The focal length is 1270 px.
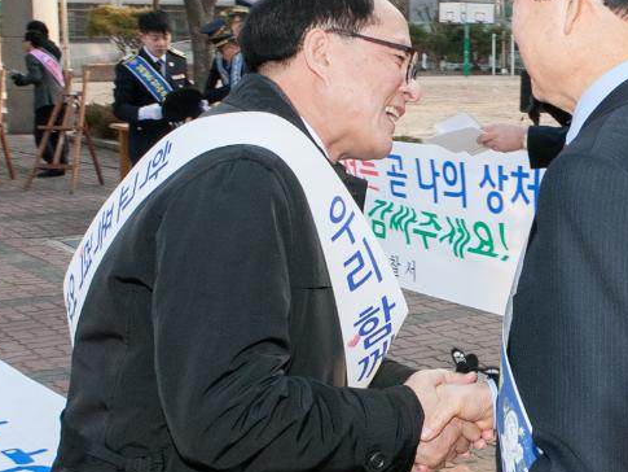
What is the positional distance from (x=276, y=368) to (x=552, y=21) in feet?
2.09

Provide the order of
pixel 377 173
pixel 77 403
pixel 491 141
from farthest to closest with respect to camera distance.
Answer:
1. pixel 377 173
2. pixel 491 141
3. pixel 77 403

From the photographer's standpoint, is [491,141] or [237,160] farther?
[491,141]

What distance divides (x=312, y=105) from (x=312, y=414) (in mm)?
612

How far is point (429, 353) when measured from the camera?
25.4 feet

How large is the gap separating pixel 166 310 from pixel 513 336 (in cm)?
52

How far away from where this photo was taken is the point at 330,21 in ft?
7.36

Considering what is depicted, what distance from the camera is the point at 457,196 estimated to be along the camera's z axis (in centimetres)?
632

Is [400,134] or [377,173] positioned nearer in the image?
[377,173]

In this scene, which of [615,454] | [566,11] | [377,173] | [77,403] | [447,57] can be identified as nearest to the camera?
[615,454]

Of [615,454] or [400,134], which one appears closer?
[615,454]

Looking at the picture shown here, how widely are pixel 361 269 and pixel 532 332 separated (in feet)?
2.06

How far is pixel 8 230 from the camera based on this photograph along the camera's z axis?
491 inches

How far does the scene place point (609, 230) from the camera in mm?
1520

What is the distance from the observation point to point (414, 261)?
267 inches

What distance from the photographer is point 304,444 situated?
187 cm

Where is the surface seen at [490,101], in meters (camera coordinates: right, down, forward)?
(4.91, -3.75, 35.17)

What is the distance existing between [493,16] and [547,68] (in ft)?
215

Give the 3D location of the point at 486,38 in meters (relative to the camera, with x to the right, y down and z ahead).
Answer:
(8.73, -10.04, 64.07)

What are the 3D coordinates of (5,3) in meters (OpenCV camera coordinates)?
(-5.12, -3.91, 22.49)

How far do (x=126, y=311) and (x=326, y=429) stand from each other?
1.21 ft

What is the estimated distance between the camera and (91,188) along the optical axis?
15.7 m

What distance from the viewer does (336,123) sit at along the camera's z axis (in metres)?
2.26
